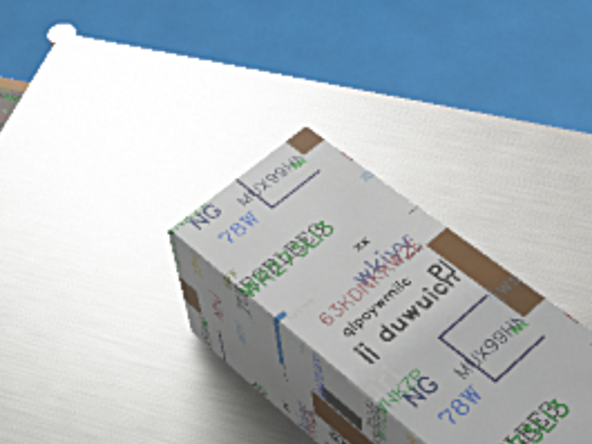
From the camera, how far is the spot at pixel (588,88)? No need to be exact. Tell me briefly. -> It's roughly 7 ft from the lens.
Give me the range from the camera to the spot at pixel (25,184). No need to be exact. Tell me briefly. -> 2 ft or so.
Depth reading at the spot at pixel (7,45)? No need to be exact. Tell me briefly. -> About 7 ft.
